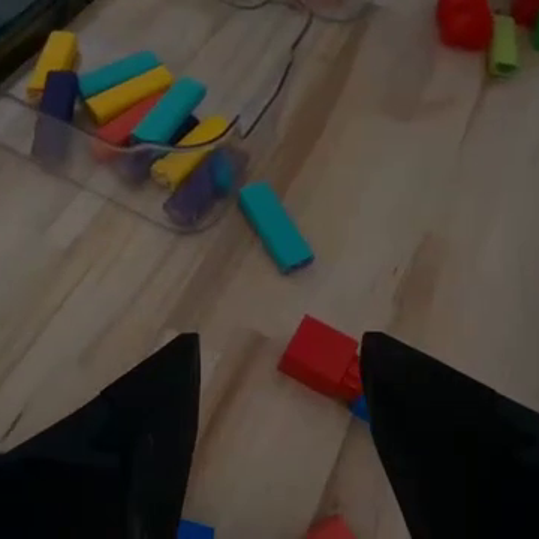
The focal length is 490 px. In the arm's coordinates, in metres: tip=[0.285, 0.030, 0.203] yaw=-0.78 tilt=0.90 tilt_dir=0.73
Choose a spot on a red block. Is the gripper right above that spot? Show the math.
Red block: at (321, 357)
Going straight down, the gripper lands at: (230, 489)
Offset right in the picture ≈ 0.051 m
Offset up in the picture ≈ 0.070 m
Picture right, in the arm's axes = (cos(yaw), sin(yaw)) = (cos(-0.78), sin(-0.78)) = (0.711, -0.703)
Picture up, in the arm's axes = (-sin(yaw), cos(yaw)) = (0.703, 0.711)
Move = offset right × picture right + offset up × picture up = 0.051 × (0.711, -0.703) + 0.070 × (0.703, 0.711) = (0.085, 0.014) m
Target = tip + move = (0.285, 0.030) + (0.085, 0.014) = (0.370, 0.044) m
Distance to move = √(0.085² + 0.014²) = 0.086 m
Lined up (within 0.02 m)? 0.086 ≥ 0.02, so no
